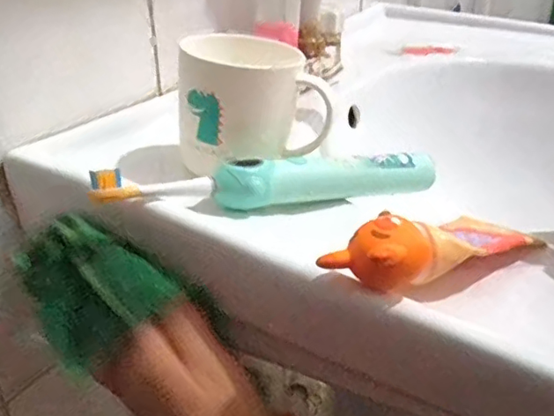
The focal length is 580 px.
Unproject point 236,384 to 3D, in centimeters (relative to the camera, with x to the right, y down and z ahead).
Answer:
(-2.1, 9.1, 30.2)

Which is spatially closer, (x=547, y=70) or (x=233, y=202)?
(x=233, y=202)

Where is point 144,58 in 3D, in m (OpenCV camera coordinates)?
(-0.105, -0.118, 0.459)

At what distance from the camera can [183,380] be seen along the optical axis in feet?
0.977

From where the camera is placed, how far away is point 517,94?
62.4 cm

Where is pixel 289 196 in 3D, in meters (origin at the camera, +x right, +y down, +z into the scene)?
(0.007, -0.007, 0.345)

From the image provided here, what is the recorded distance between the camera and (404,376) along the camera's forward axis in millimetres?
272

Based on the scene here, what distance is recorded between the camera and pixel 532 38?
684 millimetres

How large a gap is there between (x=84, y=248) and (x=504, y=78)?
501 millimetres

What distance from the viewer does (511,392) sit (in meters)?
0.243

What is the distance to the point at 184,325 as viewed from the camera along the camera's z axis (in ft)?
1.008

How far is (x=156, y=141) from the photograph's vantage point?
1.416 feet

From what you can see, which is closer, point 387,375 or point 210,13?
point 387,375

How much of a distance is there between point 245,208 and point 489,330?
0.487 feet

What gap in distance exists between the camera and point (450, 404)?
26.6 centimetres

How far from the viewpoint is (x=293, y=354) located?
12.08 inches

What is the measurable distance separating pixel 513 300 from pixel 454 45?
1.676 feet

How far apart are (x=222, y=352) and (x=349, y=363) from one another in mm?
68

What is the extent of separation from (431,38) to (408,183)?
424mm

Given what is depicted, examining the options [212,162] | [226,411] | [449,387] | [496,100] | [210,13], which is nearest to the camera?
[449,387]

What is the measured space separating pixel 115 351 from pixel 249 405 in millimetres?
78

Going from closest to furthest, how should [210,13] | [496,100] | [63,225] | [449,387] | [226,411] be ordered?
[449,387] < [226,411] < [63,225] < [210,13] < [496,100]

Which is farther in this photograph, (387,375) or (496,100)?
(496,100)
